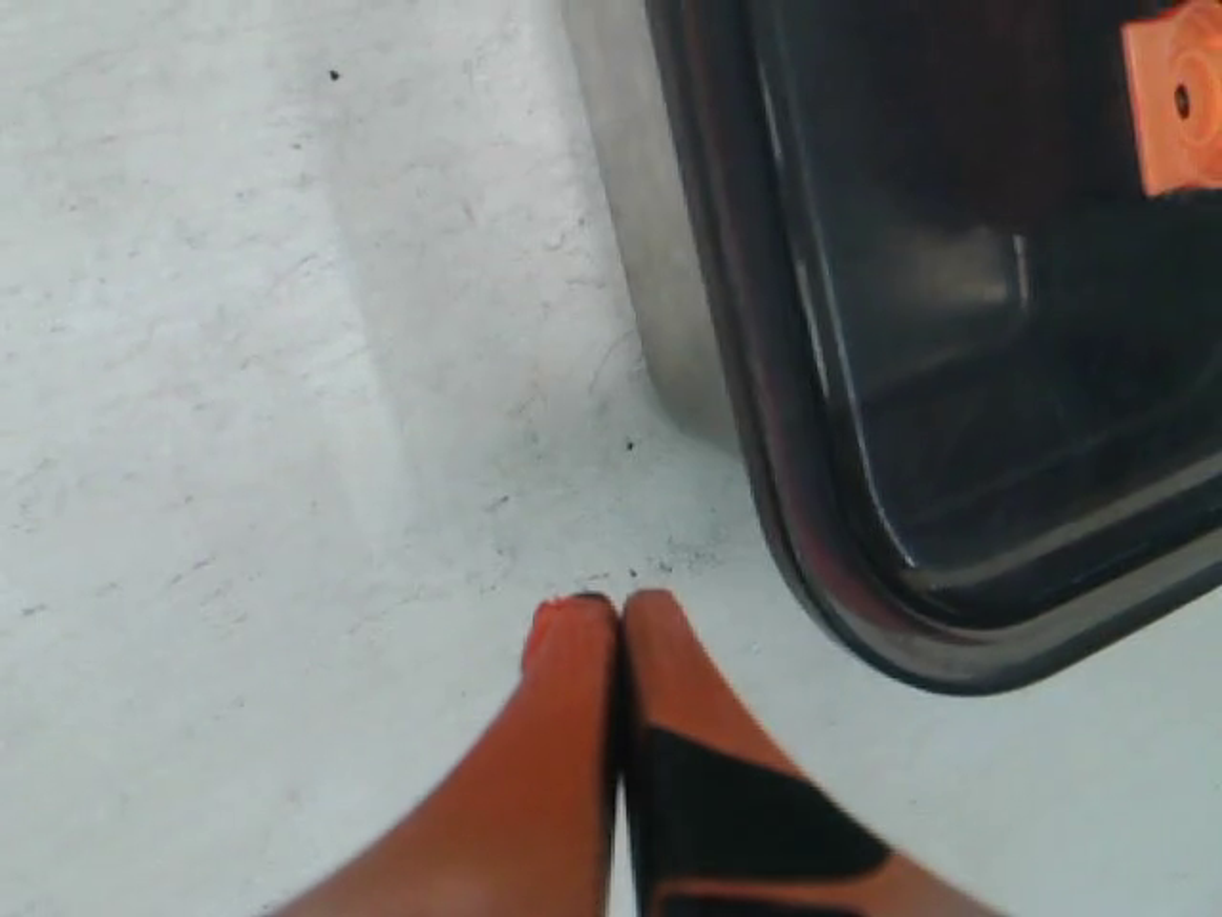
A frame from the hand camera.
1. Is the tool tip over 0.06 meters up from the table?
yes
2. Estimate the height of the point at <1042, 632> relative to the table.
about 0.073 meters
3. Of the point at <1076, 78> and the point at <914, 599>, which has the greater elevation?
the point at <914, 599>
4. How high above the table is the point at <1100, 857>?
about 0.000 meters
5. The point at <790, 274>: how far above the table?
about 0.071 meters
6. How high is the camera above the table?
about 0.176 meters
